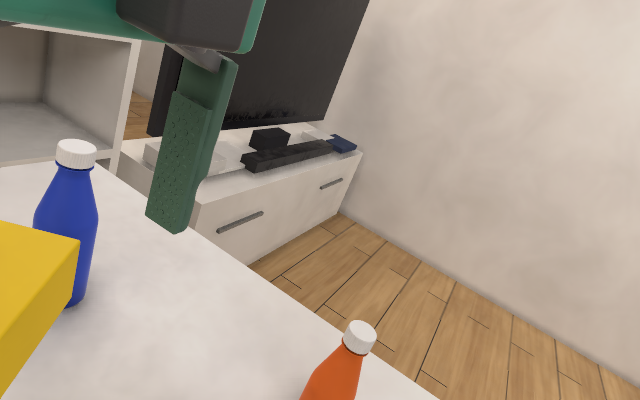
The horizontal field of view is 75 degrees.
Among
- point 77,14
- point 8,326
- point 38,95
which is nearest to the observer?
point 77,14

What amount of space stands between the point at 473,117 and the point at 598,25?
68.3cm

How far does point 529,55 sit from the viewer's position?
212.4cm

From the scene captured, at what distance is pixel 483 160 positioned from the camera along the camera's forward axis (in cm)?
232.7

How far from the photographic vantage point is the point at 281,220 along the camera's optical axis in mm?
1976

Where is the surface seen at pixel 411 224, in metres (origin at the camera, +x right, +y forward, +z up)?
(0.568, 2.592, -0.152)

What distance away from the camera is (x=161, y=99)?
1.380 m

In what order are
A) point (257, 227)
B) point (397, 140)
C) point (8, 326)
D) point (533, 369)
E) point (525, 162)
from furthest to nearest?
point (397, 140) > point (525, 162) > point (533, 369) > point (257, 227) > point (8, 326)

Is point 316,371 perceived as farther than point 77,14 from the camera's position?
Yes

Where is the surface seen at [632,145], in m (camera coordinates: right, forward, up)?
(1.507, 2.013, 0.263)

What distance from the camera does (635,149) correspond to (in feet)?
6.598

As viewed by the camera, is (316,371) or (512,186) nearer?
(316,371)

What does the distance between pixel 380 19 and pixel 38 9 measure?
255.9 cm

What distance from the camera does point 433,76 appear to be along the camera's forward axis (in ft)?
7.712

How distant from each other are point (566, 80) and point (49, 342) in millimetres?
2355

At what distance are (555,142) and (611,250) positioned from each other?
624 mm

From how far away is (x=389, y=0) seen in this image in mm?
2370

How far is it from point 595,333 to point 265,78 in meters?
2.178

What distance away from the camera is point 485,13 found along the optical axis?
2171mm

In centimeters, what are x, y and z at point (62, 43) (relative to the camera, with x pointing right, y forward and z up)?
(-77.4, 125.4, 47.0)

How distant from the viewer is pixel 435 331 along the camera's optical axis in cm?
199.0

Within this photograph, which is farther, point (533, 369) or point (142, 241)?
point (533, 369)

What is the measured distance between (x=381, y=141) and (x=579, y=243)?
3.966ft
